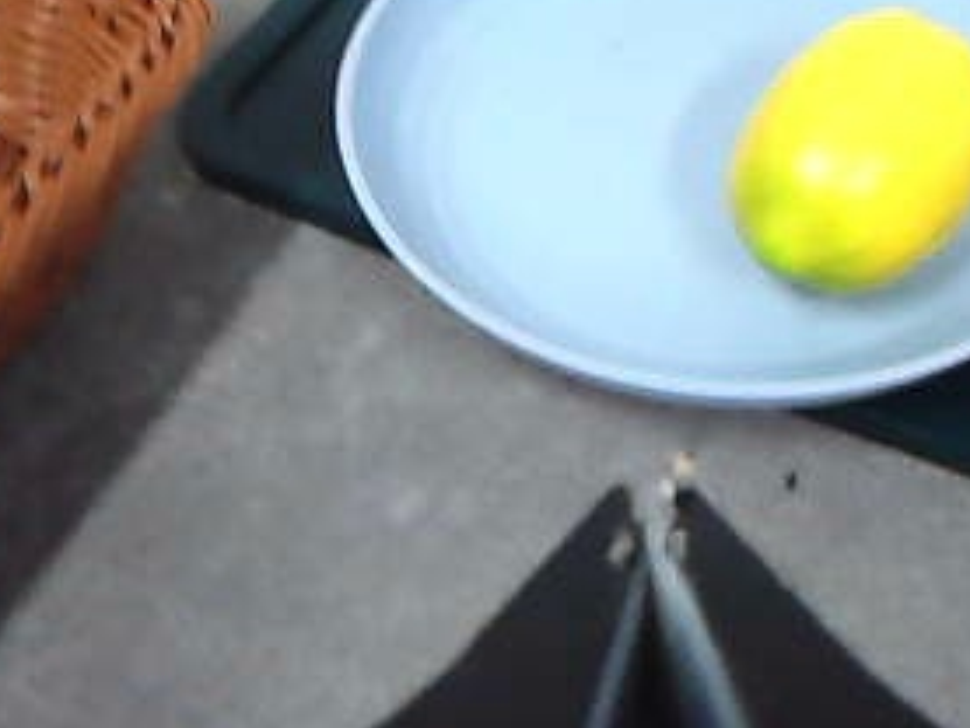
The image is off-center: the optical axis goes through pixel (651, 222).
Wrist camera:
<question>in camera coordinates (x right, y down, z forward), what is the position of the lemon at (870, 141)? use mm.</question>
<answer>(49, -18, 349)</answer>
